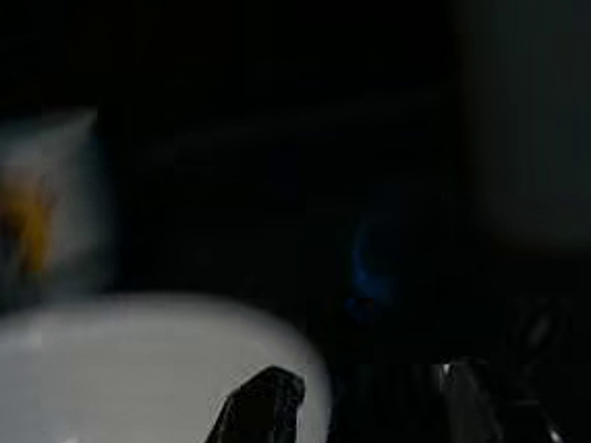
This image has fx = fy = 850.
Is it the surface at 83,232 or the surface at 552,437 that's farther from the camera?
the surface at 83,232
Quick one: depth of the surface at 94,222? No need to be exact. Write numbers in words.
sixteen inches
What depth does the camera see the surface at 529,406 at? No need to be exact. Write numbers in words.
four inches
